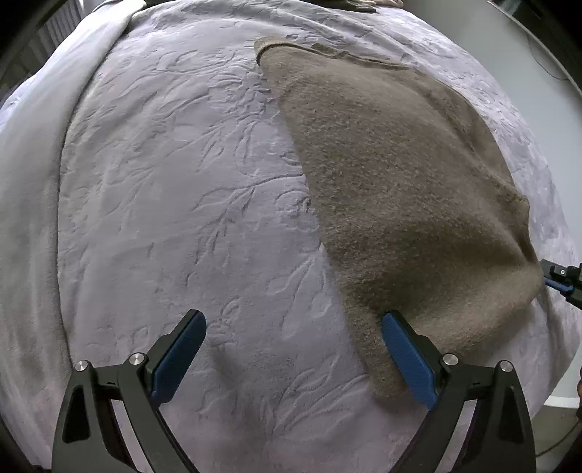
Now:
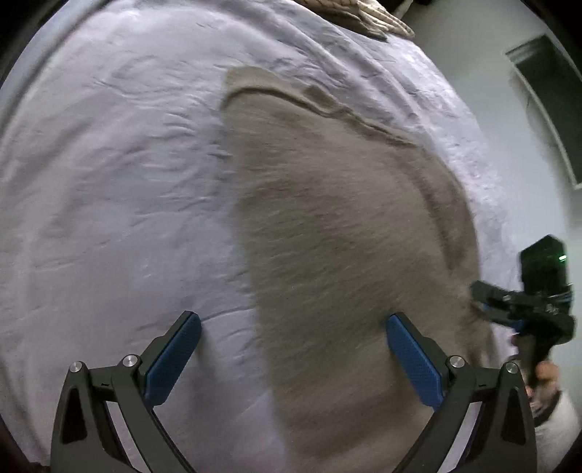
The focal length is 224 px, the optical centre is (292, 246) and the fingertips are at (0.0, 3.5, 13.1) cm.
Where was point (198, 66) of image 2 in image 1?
[231, 49]
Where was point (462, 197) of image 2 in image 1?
[469, 106]
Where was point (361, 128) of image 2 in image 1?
[358, 61]
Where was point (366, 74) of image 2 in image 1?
[359, 34]
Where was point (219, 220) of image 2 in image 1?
[269, 124]
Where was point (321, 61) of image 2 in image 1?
[320, 31]
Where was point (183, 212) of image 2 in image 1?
[241, 121]
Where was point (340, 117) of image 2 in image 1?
[341, 57]
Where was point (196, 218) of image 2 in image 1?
[252, 123]
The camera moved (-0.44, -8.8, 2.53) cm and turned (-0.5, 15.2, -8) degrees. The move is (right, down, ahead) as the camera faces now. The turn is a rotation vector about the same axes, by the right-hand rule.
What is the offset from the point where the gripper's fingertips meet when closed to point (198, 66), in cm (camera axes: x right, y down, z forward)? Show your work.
Same point in image 1: (231, 49)
Lens distortion: too large to triangulate
Depth by eye: about 11.8 cm
Right of the camera: about -7.2 cm
Down from the camera: about -13.8 cm
Offset = (right, down, depth) - fingertips = (-7.2, -13.8, 11.8) - (0.0, 3.5, 13.1) = (-7.2, -17.3, -1.3) cm
If I closed now, would that point be between the fingertips? no
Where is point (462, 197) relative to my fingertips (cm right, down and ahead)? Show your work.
Same point in image 1: (469, 106)
Lens distortion: too large to triangulate
Depth by eye: about 17.2 cm
Right of the camera: about 17.0 cm
Down from the camera: about -5.0 cm
Offset = (right, down, depth) - fingertips = (17.0, -5.0, 17.2) - (0.0, 3.5, 13.1) = (17.0, -8.5, 4.1) cm
If I closed now, would that point be between the fingertips? no
